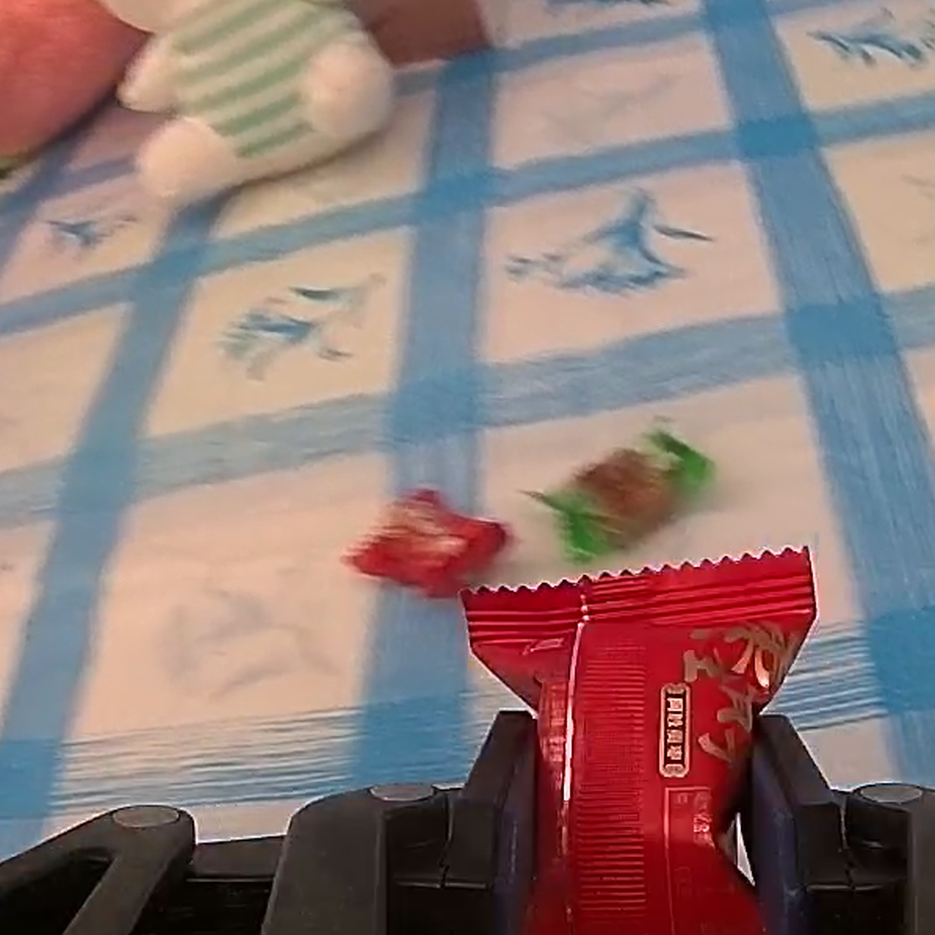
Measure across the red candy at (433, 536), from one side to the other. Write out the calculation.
True size ≈ 2.4 cm
Edges: (409, 590), (448, 503)
Size in the image = sqrt((448 - 409)^2 + (590 - 503)^2) = 95 px
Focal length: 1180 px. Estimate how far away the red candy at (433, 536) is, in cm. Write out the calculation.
Depth = focal length * true size / size in the image = 1180 * 2.4 / 95 = 29.8 cm
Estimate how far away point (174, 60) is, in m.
0.426
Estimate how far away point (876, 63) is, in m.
0.434
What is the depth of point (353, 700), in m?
0.278
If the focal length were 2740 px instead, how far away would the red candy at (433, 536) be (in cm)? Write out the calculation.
Depth = focal length * true size / size in the image = 2740 * 2.4 / 95 = 69.2 cm
